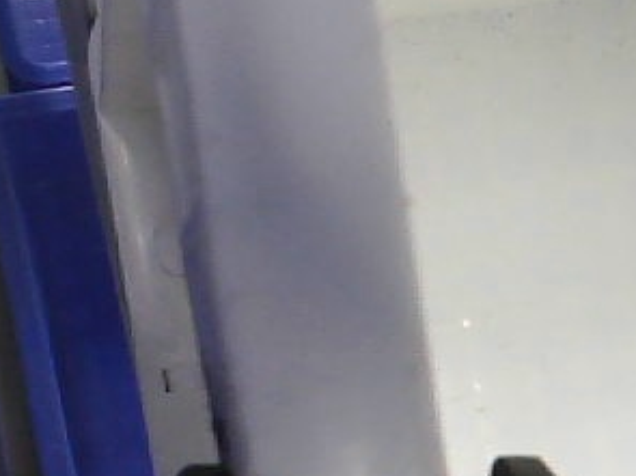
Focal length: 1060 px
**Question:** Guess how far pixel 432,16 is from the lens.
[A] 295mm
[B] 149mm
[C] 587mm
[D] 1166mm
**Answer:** A

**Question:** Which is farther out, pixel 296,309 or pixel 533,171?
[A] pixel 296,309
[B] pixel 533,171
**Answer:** B

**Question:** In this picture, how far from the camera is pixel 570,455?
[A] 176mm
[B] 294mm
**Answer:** B

